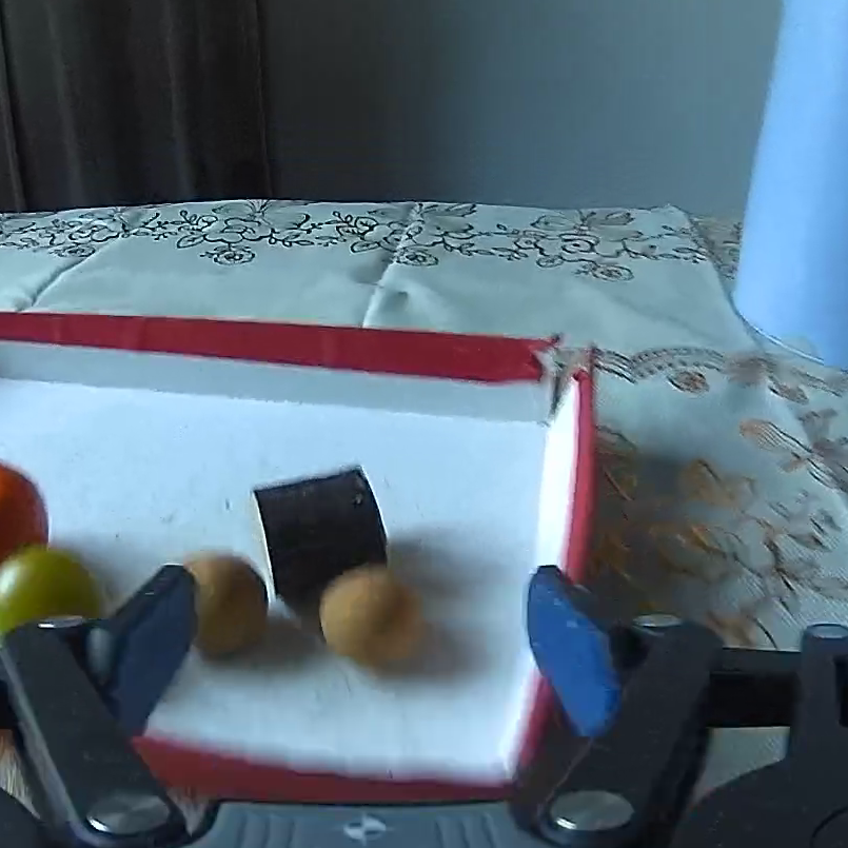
estimated width of the brownish fruit seen at (371, 615) - 1 in
distance the brownish fruit seen at (371, 615) to the green tomato seen at (38, 583) - 3 in
the green tomato seen at (38, 583) depth value - 8 in
